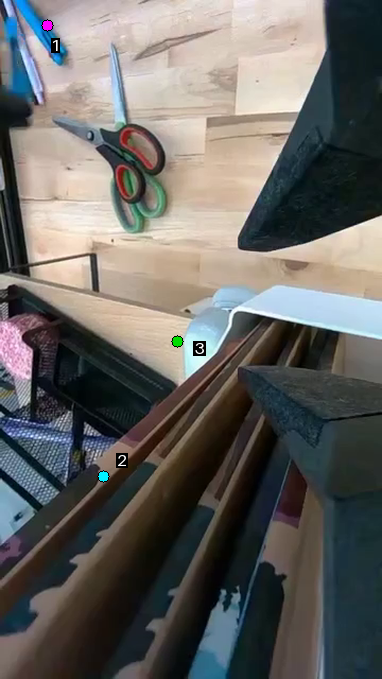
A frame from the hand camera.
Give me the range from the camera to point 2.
7.6 centimetres
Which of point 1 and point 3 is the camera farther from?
point 1
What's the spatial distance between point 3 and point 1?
42.7 centimetres
